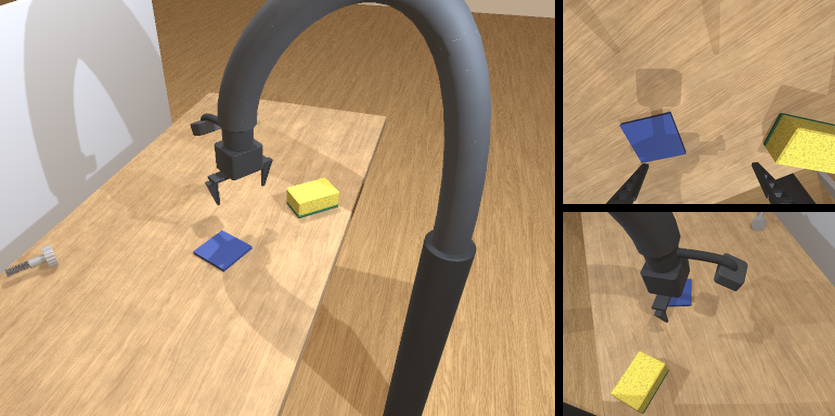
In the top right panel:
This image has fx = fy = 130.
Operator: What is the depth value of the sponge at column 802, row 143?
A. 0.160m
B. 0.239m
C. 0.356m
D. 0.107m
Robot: A
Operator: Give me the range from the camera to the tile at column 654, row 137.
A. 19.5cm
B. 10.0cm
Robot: A
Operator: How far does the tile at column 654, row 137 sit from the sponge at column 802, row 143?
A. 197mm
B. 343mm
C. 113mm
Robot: A
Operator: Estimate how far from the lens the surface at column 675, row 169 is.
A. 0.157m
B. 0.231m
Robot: B
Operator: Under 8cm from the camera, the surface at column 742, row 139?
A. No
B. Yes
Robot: A
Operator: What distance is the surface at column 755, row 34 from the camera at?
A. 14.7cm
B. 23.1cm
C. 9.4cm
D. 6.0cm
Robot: A
